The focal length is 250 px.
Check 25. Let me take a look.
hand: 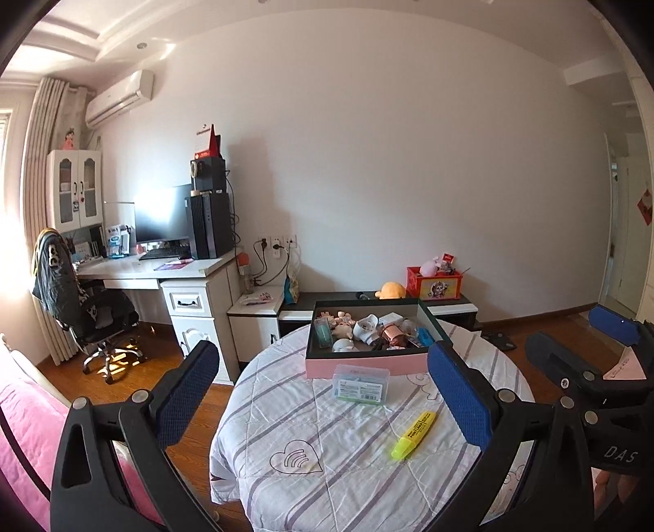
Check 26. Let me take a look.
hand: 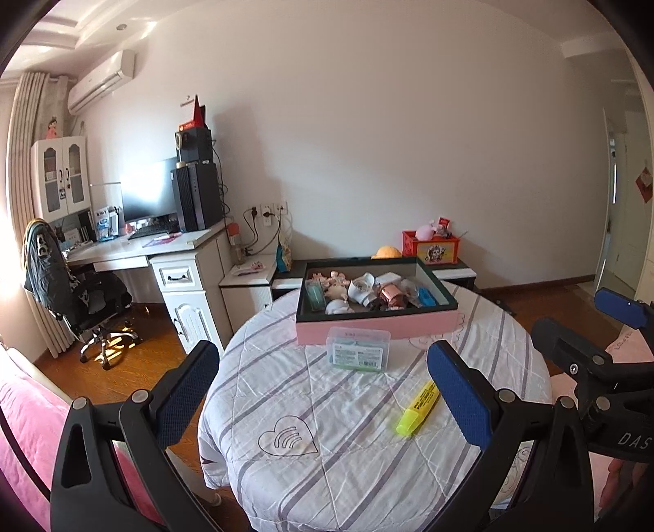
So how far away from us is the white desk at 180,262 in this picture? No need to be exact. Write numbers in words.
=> One hundred ten centimetres
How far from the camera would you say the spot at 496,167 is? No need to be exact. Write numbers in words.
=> One hundred forty centimetres
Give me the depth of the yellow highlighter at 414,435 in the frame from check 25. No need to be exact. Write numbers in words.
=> Twenty-eight centimetres
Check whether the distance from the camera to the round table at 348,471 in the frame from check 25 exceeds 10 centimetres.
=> Yep
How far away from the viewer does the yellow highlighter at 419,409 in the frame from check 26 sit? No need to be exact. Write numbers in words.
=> Twenty-six centimetres
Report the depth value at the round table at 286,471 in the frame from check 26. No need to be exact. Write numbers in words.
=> Twenty-one centimetres
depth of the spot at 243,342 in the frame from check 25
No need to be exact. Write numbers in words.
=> One hundred forty-three centimetres
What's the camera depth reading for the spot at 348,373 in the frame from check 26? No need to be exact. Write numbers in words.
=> Thirty-five centimetres
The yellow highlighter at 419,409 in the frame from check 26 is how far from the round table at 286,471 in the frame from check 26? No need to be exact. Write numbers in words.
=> Seventeen centimetres
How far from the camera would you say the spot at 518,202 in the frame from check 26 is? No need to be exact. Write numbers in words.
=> One hundred forty-eight centimetres
